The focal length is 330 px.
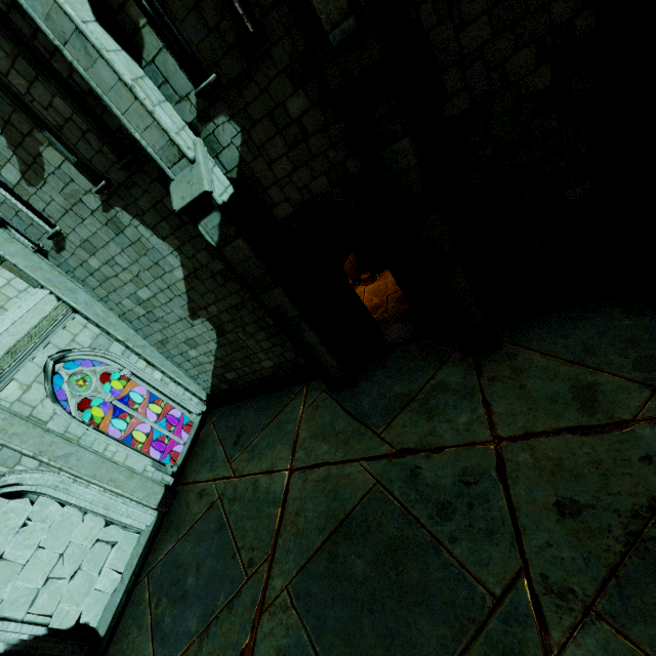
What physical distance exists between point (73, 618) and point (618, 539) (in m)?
10.0

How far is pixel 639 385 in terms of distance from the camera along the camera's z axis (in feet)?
15.7

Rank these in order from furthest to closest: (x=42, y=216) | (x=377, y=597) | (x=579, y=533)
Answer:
(x=42, y=216) > (x=377, y=597) > (x=579, y=533)

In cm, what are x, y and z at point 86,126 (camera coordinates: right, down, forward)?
(-421, -351, 572)

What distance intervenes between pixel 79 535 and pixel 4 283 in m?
5.98

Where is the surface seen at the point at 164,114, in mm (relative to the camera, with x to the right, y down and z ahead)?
(-2560, -3347, 5137)

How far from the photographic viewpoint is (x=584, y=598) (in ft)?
12.2

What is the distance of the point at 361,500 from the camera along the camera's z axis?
5918 mm

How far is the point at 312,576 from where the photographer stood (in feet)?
18.1

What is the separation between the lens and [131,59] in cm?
490

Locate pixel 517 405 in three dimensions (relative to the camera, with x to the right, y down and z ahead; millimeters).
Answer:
(3189, 1305, 5531)

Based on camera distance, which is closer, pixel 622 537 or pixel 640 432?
pixel 622 537

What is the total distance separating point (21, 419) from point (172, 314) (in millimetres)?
3641

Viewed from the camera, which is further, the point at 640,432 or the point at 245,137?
the point at 245,137

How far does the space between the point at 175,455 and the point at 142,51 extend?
31.4 feet

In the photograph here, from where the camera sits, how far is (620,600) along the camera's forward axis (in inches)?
141

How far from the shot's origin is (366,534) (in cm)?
548

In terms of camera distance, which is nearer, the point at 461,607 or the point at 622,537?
the point at 622,537

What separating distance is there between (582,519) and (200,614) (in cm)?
667

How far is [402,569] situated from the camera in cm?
487

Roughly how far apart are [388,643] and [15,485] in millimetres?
7504

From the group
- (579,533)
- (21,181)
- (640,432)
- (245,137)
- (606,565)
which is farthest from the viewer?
(21,181)

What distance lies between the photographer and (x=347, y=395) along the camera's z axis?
7840 millimetres
